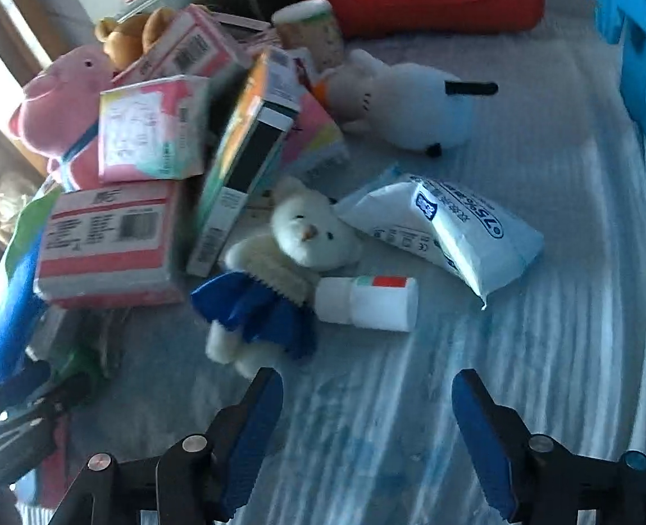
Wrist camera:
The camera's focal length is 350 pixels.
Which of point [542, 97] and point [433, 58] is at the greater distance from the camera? The more distant is point [433, 58].
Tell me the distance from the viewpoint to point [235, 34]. 14.2 inches, roughly.
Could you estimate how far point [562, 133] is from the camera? Its depth is about 8.0 inches.
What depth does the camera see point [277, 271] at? It's roughly 7.1 inches from the lens.
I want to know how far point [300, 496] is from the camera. Roughly 5.7 inches.
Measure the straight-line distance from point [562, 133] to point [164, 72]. Somewhere around 11.9 inches.
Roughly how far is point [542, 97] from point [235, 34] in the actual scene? roughly 14.1 inches
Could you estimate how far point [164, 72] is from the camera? The depth is 8.5 inches.
